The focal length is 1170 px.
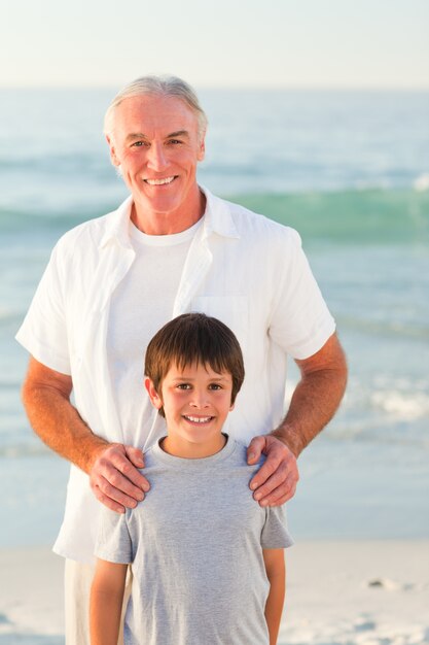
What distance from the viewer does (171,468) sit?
2.82 metres

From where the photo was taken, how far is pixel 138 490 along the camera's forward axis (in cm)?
280

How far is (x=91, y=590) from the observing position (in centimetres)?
291

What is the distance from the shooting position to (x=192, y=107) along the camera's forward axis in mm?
3117

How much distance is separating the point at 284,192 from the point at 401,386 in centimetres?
1519

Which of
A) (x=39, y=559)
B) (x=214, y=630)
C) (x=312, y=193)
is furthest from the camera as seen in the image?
(x=312, y=193)

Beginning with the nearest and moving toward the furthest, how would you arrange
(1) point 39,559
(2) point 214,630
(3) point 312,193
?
(2) point 214,630 < (1) point 39,559 < (3) point 312,193

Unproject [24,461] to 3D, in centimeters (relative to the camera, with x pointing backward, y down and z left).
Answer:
(-730, 86, 119)

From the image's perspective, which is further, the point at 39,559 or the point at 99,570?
the point at 39,559

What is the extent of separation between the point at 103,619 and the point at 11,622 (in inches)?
93.4

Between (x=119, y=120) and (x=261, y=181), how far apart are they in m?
22.7

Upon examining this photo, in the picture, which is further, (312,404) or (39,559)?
(39,559)

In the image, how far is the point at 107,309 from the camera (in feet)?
10.2

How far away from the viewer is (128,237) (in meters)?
3.17

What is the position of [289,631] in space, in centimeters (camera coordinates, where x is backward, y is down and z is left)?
(-494, 130, -32)

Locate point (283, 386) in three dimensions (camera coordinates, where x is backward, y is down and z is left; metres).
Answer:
(-3.28, 0.18, -0.19)

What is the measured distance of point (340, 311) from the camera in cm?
1262

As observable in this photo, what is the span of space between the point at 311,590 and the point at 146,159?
114 inches

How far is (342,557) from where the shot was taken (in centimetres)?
580

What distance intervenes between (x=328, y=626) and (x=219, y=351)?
258cm

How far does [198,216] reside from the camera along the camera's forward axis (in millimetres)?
3213

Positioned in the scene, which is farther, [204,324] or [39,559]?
[39,559]

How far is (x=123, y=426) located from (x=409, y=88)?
50.8 m
